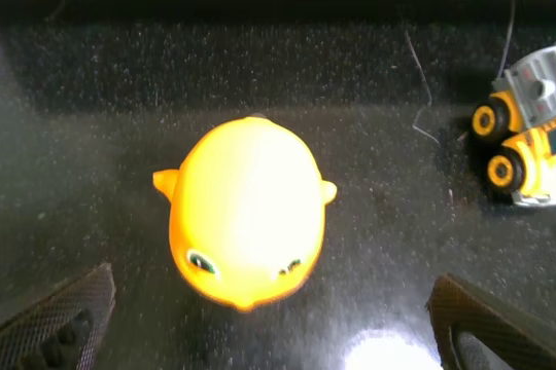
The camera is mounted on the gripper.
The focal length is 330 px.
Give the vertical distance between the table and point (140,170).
About 0 inches.
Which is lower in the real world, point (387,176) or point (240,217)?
Point (387,176).
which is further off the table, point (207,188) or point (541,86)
Point (207,188).
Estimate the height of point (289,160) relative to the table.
About 5 inches.
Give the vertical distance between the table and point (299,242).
About 5 inches.
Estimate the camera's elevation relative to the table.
About 9 inches.
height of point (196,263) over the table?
About 5 inches.
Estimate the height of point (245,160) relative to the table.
About 5 inches.
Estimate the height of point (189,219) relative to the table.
About 5 inches.
